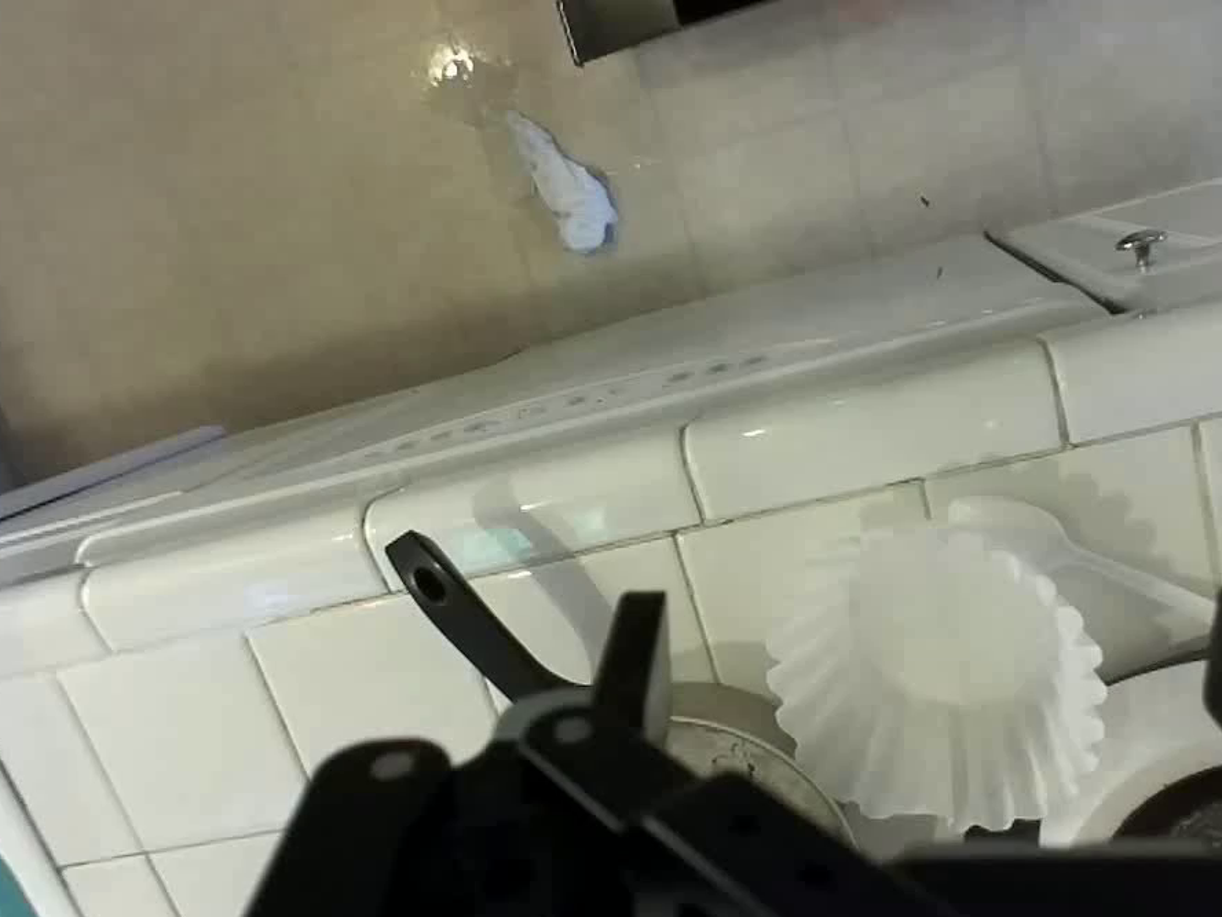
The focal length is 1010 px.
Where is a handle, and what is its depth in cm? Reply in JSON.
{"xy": [441, 589], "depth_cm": 42.0}
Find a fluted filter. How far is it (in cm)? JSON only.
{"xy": [936, 686], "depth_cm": 45.1}
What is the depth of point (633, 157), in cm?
130.9
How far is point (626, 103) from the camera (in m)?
1.288
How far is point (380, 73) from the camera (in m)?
1.318
